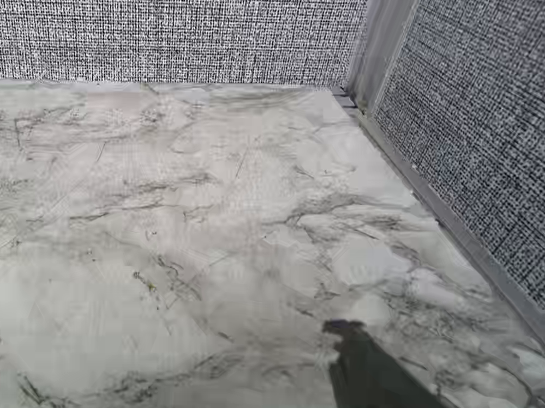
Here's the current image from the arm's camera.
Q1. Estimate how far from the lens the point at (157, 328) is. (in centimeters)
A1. Depth: 21.5 cm.

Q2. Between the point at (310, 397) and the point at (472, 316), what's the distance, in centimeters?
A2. Around 12.6 cm, point to point.

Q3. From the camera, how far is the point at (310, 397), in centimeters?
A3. About 21.9 cm from the camera.

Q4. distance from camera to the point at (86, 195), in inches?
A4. Roughly 10.6 in from the viewpoint.

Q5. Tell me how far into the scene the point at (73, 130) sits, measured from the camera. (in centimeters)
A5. The camera is 31.9 cm from the point at (73, 130).

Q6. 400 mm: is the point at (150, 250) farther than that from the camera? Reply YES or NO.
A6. NO

